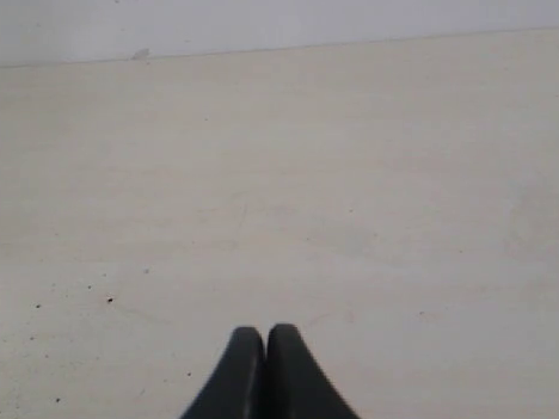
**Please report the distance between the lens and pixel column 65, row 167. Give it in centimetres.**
50.8

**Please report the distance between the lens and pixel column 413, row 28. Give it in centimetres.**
63.2

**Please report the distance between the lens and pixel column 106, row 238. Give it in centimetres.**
42.5

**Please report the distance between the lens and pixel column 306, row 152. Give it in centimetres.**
49.1

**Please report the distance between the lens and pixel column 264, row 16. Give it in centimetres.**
63.4

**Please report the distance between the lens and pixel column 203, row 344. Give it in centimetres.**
33.8

